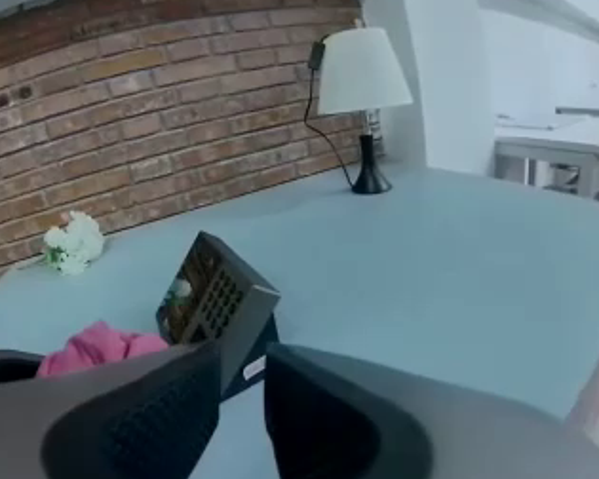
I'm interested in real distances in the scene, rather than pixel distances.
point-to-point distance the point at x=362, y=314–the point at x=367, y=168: 0.44 metres
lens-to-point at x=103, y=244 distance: 0.58 metres
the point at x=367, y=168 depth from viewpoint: 0.67 metres
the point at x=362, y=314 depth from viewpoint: 0.33 metres
